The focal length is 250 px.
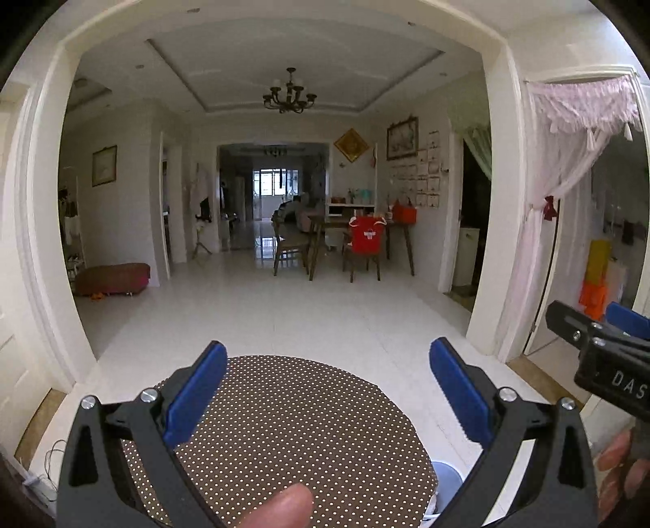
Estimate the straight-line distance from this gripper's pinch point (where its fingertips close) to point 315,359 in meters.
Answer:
1.647

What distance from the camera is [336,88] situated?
2.986 metres

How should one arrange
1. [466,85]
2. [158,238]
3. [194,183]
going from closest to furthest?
[466,85] → [158,238] → [194,183]

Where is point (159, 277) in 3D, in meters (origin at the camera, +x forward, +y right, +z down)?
(2.854, -2.270, 0.069)

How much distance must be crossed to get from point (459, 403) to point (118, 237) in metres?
3.794

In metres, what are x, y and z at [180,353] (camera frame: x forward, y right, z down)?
(1.600, -1.112, 0.617)

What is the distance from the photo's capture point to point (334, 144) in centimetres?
433.9

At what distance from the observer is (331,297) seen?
270.2 centimetres

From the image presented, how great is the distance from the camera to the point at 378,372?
153.5 cm

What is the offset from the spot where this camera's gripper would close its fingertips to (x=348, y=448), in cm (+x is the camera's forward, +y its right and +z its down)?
(21.6, 3.8, 26.4)

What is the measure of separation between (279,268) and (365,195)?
88.28 inches

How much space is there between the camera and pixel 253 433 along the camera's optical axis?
37.1 centimetres

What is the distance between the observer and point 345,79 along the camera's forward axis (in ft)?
8.761

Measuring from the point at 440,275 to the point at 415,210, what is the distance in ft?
3.240

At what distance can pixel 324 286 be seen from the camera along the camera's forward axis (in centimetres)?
299.1

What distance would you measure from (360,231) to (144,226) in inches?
110.04

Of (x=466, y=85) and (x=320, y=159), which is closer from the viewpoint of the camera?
(x=466, y=85)

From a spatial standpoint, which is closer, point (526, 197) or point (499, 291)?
point (526, 197)

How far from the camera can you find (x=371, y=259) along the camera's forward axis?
413.4 cm

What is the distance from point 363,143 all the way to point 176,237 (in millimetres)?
3896

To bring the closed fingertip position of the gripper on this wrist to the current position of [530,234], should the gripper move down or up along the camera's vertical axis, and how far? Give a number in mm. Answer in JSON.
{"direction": "up", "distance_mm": 277}

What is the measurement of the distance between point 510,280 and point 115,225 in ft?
14.168

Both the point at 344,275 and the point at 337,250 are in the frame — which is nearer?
the point at 344,275

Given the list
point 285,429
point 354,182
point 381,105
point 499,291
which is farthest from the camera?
point 354,182

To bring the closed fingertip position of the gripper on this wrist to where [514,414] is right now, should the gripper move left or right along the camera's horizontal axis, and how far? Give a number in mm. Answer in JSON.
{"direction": "right", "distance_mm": 62}

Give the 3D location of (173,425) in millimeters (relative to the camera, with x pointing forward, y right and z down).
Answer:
(58, -50, 50)

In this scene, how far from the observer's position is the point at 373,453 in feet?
1.091
